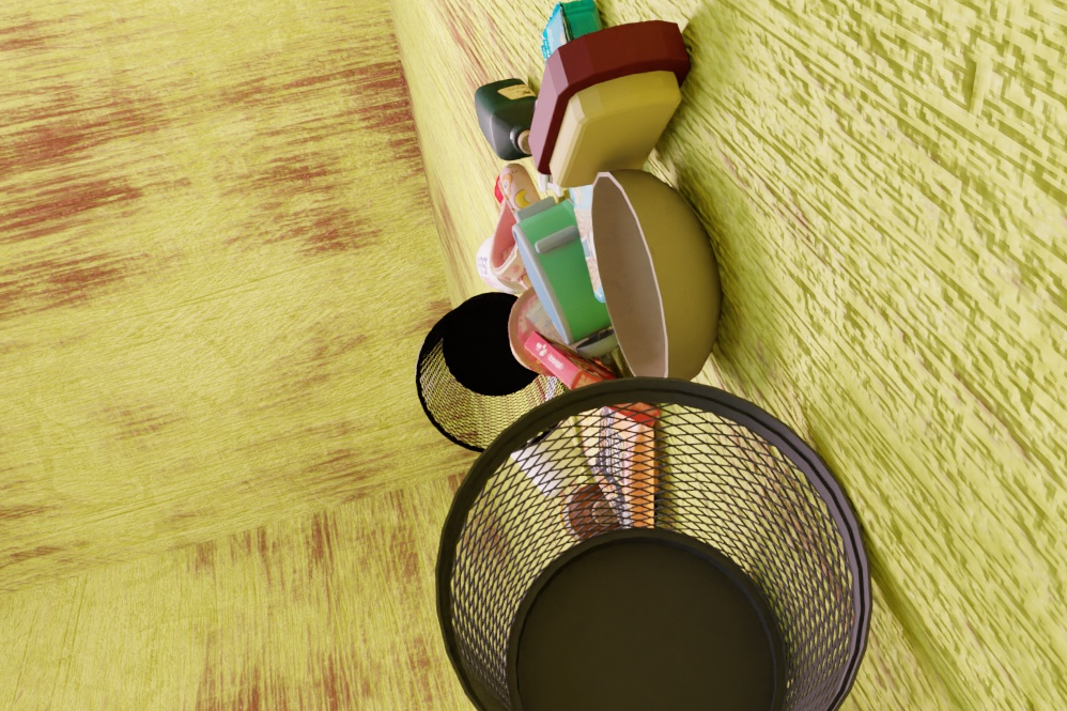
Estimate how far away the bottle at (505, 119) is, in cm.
101.9
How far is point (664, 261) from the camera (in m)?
0.623
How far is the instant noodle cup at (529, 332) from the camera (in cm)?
101.7
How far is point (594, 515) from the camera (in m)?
1.085
